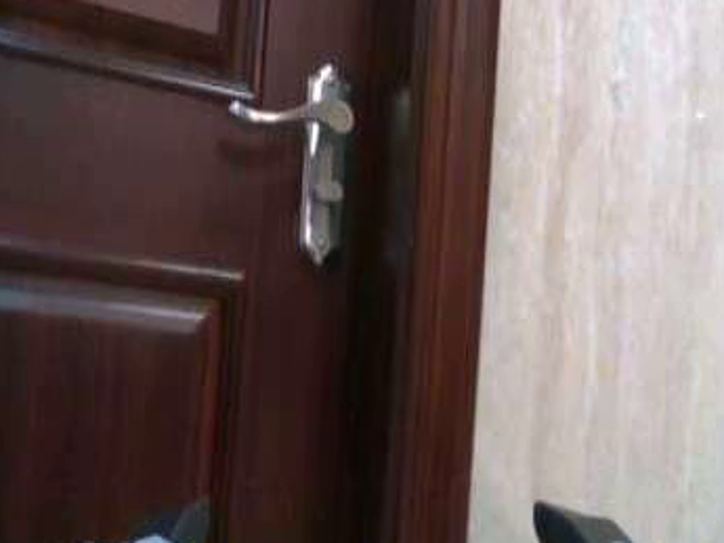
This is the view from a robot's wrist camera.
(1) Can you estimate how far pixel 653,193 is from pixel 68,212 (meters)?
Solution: 0.569 m
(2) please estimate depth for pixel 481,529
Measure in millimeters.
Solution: 616 mm
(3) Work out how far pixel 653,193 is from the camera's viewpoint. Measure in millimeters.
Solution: 699 mm
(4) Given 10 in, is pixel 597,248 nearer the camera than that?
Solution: no
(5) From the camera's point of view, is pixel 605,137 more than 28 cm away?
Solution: yes
